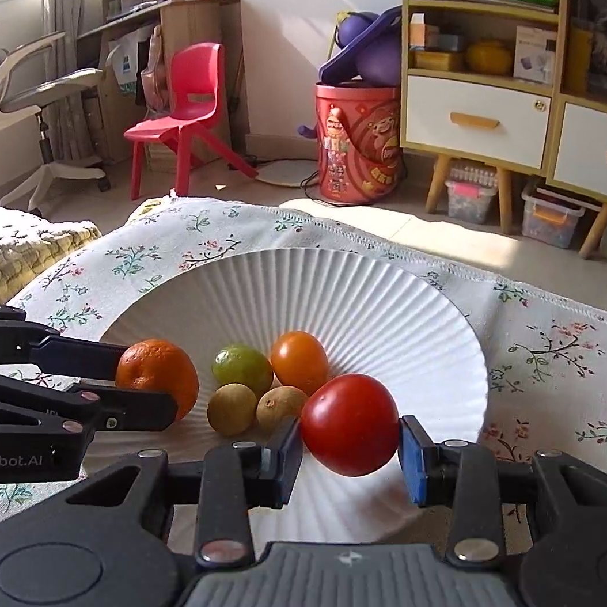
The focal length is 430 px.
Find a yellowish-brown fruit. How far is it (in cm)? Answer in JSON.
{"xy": [280, 403], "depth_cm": 20.1}
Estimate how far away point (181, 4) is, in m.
1.12
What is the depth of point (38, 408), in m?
0.11
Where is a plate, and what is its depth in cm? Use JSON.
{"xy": [382, 322], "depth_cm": 24.9}
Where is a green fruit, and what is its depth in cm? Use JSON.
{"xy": [238, 364], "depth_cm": 22.0}
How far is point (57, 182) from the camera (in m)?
1.51
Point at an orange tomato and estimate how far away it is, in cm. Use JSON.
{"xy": [296, 356], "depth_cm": 22.2}
